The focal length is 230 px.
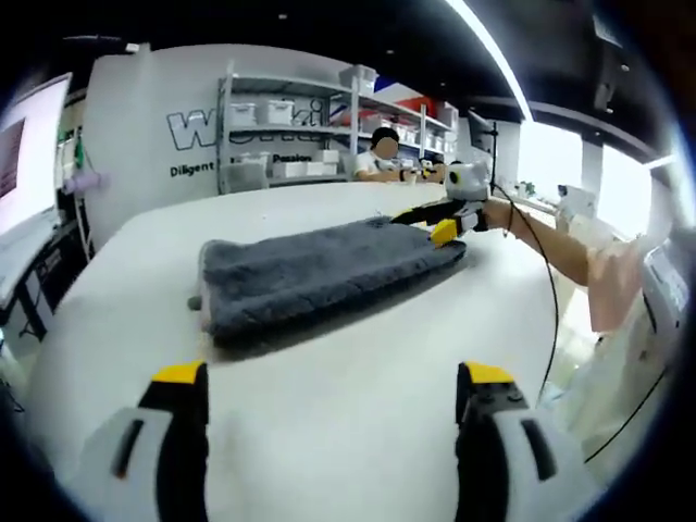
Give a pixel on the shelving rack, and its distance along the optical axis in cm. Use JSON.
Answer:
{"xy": [288, 136], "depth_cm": 258.2}

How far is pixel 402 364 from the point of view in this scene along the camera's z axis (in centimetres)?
16.7

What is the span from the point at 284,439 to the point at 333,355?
0.084 meters

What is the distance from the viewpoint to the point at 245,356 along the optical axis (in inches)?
6.62

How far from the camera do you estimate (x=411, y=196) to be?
979 mm

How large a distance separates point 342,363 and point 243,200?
801 millimetres

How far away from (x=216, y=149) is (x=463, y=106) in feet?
17.529

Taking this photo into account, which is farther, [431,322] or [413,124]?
[413,124]

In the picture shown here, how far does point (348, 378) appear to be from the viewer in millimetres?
156

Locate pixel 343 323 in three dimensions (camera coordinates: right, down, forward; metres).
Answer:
(0.001, 0.059, 0.214)

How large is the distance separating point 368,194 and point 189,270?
2.606ft

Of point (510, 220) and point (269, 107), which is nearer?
point (510, 220)

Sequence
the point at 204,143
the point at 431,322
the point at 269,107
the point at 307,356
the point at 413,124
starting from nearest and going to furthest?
1. the point at 307,356
2. the point at 431,322
3. the point at 269,107
4. the point at 204,143
5. the point at 413,124

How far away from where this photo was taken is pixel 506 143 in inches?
155.19

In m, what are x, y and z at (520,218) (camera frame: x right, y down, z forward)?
(0.326, -0.080, 0.319)

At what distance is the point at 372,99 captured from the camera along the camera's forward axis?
2.454 m

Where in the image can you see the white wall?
[152, 120]

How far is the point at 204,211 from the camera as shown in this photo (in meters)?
0.663

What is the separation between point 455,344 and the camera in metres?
0.185
